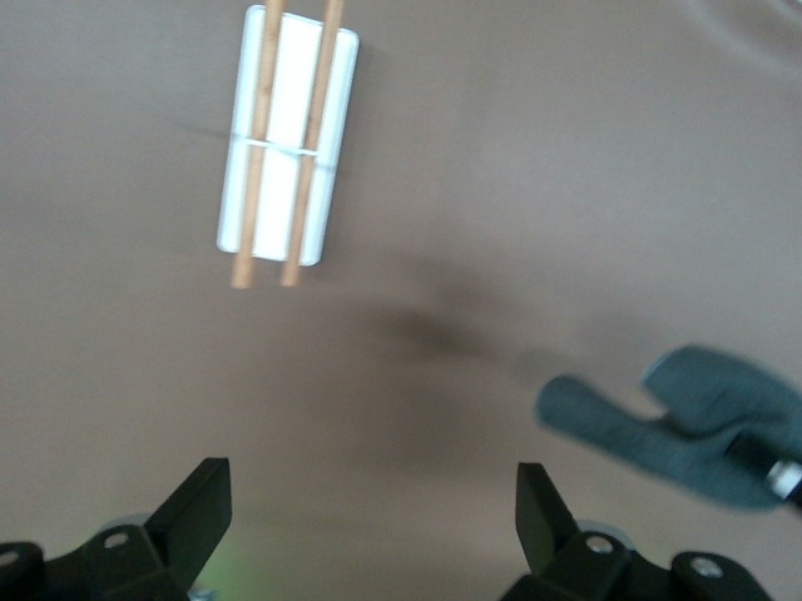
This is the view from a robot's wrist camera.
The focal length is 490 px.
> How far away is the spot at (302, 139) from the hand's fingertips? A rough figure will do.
Roughly 34 cm.
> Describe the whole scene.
A gripper's dark jaws reach in from the bottom of the view over a plain brownish-grey surface. Near the top is a pale rectangular object with wooden sticks running along it, and at the right is a blue-grey, fabric-like object with a black and silver part beside it. The image is a little blurry, with a soft shadow near the middle.
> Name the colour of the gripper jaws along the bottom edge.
The gripper jaws are black.
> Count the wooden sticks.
Two sticks.
